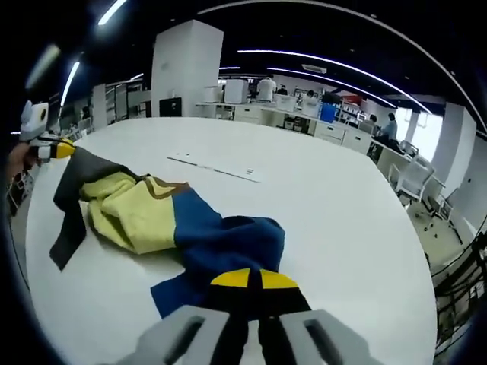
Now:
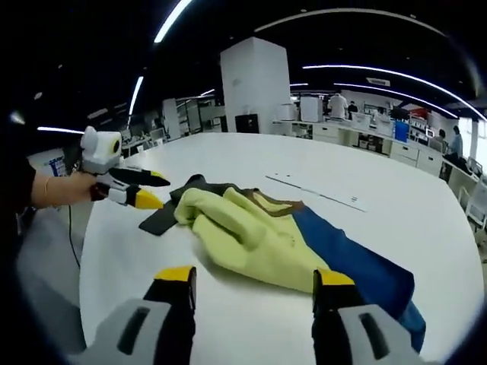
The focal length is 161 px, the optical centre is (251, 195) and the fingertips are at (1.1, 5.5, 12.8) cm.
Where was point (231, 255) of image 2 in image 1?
[111, 229]
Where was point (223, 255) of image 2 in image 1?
[105, 228]
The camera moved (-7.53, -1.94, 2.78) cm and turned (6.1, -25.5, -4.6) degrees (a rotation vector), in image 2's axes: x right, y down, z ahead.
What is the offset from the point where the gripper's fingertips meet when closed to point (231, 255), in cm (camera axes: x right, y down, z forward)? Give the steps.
In image 1: (111, 229)
Lens distortion: too large to triangulate
Depth ≈ 19.0 cm
Right of the camera ≈ -2.4 cm
Down from the camera ≈ 7.5 cm
From the fingertips = (right, down, depth) − fingertips = (-2.4, 7.5, 19.0) − (1.1, 5.5, 12.8) = (-3.5, 2.0, 6.2) cm
Would closing now pinch that exact spot? no
